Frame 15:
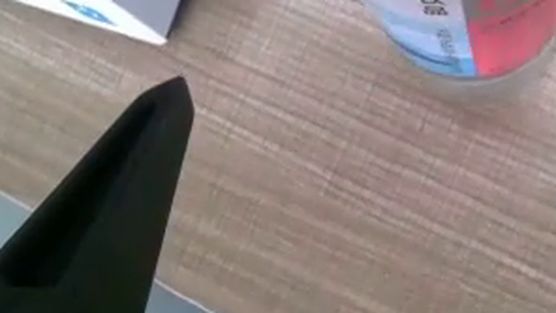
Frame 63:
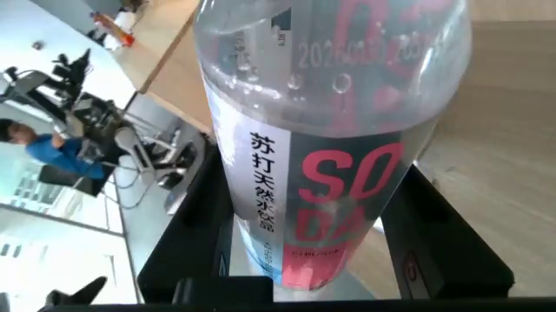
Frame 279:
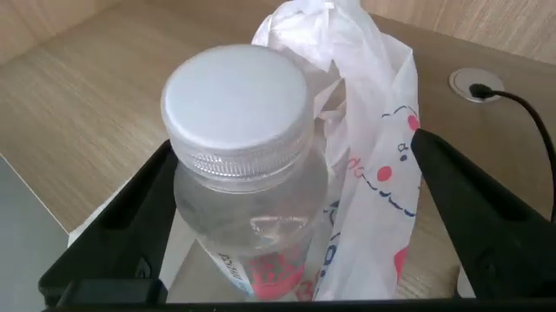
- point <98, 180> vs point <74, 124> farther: point <74, 124>
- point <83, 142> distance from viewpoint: 31.2 cm
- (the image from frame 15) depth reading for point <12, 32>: 28.5 cm
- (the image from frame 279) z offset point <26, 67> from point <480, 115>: 10.0 cm
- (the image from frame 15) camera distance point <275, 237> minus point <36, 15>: -4.6 cm
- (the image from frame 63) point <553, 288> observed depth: 29.5 cm
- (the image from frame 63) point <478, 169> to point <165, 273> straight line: 44.4 cm
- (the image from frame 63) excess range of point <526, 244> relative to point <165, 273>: 25.4 cm
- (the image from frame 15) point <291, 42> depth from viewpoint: 24.2 cm
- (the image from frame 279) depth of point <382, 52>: 21.5 cm
